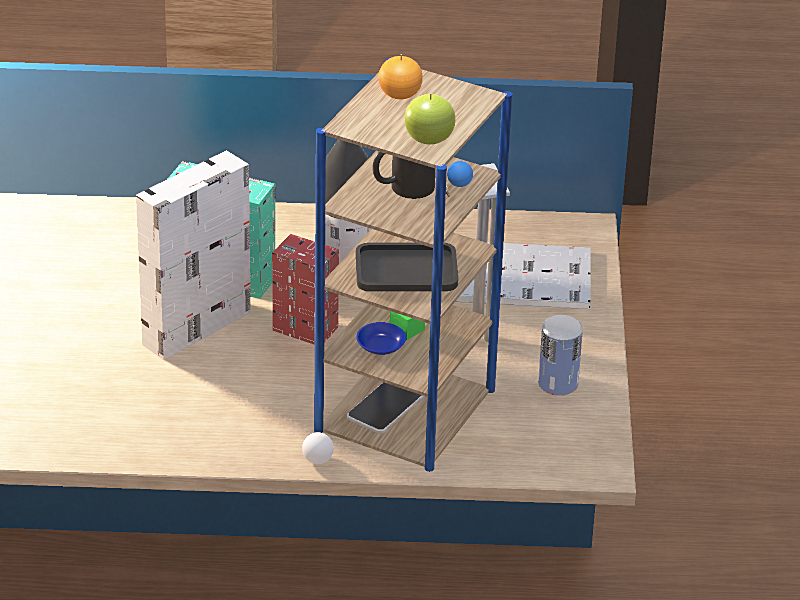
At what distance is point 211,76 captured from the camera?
462.3 cm

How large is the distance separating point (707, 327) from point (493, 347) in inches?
64.24

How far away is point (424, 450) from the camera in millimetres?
4223

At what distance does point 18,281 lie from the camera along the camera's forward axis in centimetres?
456.8

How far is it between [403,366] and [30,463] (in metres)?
0.61

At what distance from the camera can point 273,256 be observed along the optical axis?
4.38 meters

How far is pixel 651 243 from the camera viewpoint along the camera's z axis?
6093 mm

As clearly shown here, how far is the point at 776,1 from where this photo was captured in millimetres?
6987

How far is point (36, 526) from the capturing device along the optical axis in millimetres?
5256

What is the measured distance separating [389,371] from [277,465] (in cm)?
23.4

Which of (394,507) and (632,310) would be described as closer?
(394,507)

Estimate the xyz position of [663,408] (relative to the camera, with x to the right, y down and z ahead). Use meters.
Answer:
(0.555, 0.229, 5.612)

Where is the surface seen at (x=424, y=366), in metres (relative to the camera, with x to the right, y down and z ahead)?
(0.038, 0.104, 4.167)

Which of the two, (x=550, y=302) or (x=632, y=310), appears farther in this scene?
(x=632, y=310)

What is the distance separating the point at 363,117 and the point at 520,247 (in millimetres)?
775

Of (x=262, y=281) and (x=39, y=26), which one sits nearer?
(x=262, y=281)

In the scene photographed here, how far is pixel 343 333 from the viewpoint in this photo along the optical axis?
4.23 meters
